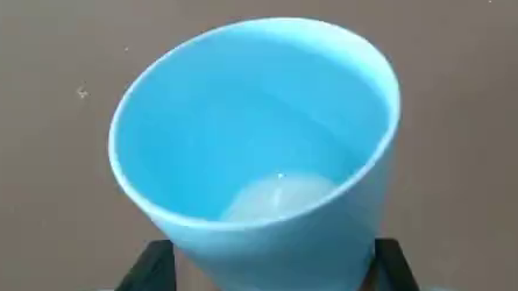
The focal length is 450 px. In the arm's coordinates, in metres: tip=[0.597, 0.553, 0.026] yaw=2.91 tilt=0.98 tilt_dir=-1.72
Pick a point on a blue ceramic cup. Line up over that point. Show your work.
Blue ceramic cup: pixel (260, 101)
Where the gripper would land: (285, 276)
Gap right in the image ~ -0.002 m
Gap up in the image ~ 0.039 m
Image right, in the arm's axes = (cos(yaw), sin(yaw)) = (cos(2.91), sin(2.91)) = (-0.973, 0.230)
Image up, in the arm's axes = (-sin(yaw), cos(yaw)) = (-0.230, -0.973)
Move = gap right * image right + gap up * image up = -0.002 * (-0.973, 0.230) + 0.039 * (-0.230, -0.973) = (-0.007, -0.038) m
New position = tip + move = (0.597, 0.553) + (-0.007, -0.038) = (0.590, 0.515) m
Distance to move = sqrt((-0.007)**2 + (-0.038)**2) = 0.039 m
Already lined up (within 0.02 m)? 0.039 >= 0.02, so no
